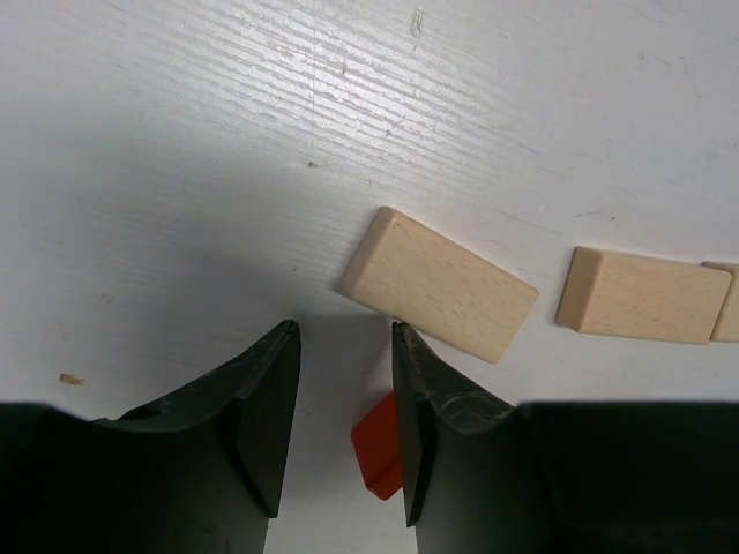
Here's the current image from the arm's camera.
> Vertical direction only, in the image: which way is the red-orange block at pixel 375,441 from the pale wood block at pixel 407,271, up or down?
Down
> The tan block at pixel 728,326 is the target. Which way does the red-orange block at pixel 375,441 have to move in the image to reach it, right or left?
Right
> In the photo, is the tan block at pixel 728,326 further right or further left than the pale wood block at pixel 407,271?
Right
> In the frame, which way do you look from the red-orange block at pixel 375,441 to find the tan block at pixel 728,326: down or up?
Up
